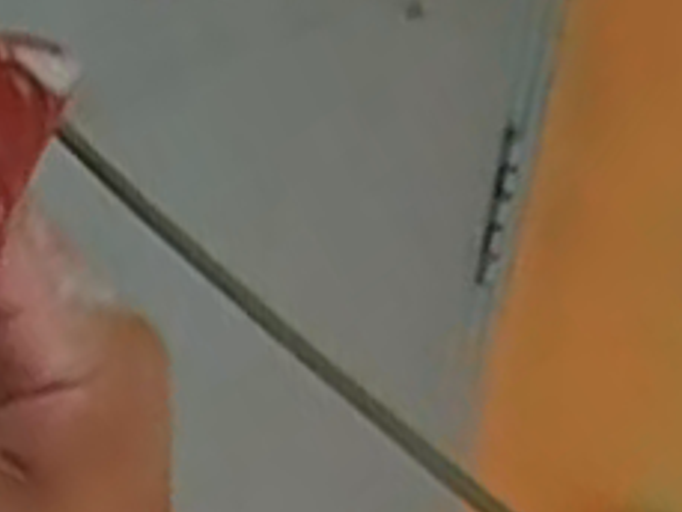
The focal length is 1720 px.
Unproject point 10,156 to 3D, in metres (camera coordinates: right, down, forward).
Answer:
(-0.059, -0.018, 0.304)

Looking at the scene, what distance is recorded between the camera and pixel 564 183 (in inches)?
62.30

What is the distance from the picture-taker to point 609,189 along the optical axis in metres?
1.540

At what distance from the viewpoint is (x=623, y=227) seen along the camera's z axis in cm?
155.3

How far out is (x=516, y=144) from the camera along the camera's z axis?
1.200 meters

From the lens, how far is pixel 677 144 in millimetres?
1442

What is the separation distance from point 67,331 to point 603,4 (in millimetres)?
1165

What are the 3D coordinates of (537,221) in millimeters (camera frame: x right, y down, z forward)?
(178, -32, 1604)

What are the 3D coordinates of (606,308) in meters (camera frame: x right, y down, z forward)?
(0.244, 0.048, 1.643)

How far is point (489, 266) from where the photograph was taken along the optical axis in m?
1.211

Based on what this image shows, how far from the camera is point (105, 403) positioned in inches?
12.55

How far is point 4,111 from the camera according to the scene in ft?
0.976

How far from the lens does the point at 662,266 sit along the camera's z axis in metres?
1.549
